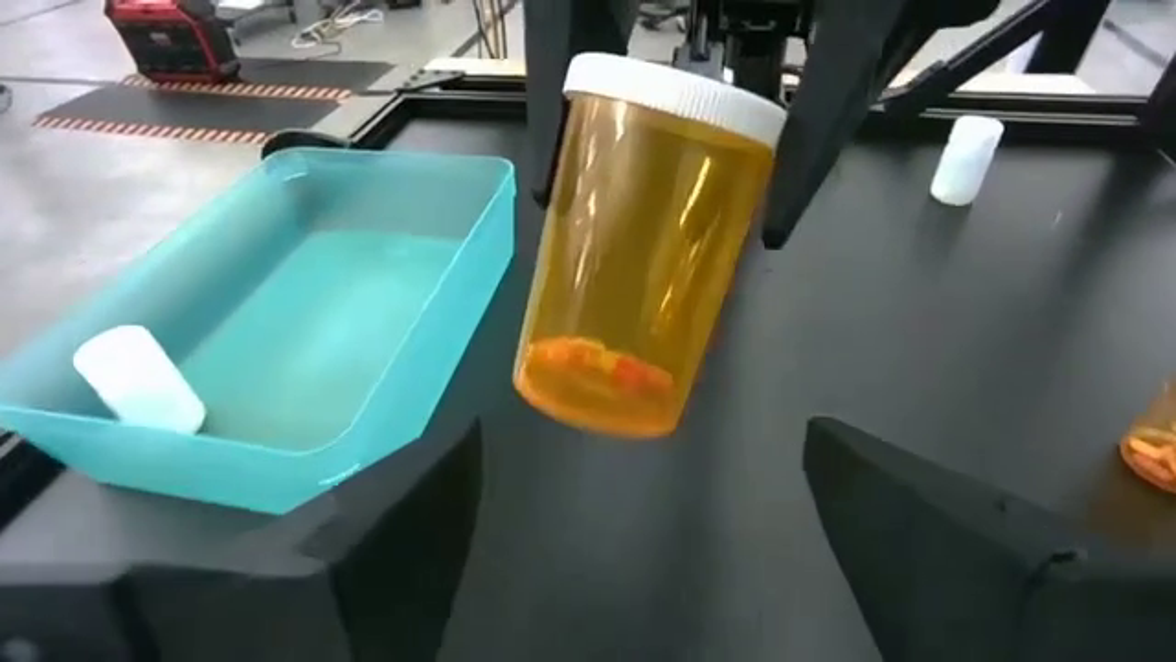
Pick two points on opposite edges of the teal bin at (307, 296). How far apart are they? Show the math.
True size ≈ 28.5 cm
Edge pixels: (104, 481), (511, 167)
Apparent size = √((511 - 104)² + (481 - 167)²) = 514 px
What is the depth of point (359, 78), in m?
2.965
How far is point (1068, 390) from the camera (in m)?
0.323
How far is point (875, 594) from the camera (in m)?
0.085
